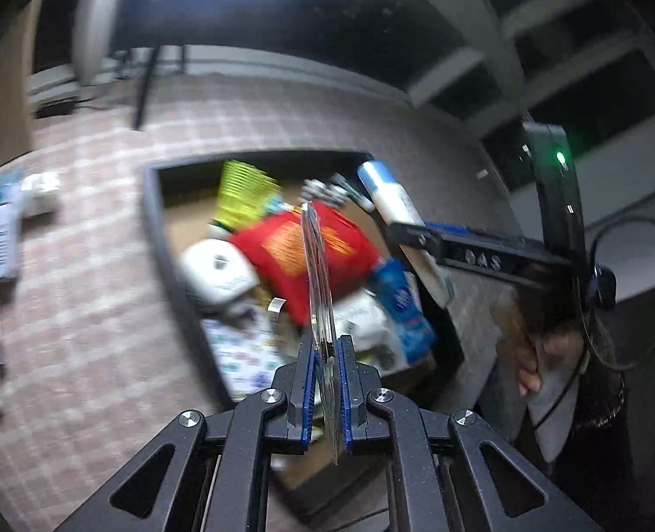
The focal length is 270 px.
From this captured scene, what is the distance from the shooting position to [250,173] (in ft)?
0.86

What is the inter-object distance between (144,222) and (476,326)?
639 mm

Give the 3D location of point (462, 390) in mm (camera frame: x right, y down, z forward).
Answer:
(261, 241, 433)

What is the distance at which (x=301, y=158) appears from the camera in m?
0.35

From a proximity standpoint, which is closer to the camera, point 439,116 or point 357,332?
point 357,332

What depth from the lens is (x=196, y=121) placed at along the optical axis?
0.972 ft

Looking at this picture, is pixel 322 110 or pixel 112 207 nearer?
pixel 112 207

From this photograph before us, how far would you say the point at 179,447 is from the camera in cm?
4.9

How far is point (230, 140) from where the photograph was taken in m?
0.32

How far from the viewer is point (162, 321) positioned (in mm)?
211

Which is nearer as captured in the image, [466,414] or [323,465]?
[466,414]

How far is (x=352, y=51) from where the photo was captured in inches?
20.04

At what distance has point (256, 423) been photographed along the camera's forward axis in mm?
63

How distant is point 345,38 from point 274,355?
661 millimetres

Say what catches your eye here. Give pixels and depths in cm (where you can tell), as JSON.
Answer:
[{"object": "red bag", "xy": [288, 247], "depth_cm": 23.3}, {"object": "thin clear flat pack", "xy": [316, 256]}, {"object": "black-rimmed box", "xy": [157, 220], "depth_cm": 19.1}, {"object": "bottle", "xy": [393, 199]}, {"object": "checked cloth", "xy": [92, 325]}]

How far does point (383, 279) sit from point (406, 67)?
760 mm

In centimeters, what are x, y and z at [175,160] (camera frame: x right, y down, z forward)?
(-15.1, -10.5, 22.1)

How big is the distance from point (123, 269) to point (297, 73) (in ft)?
1.67
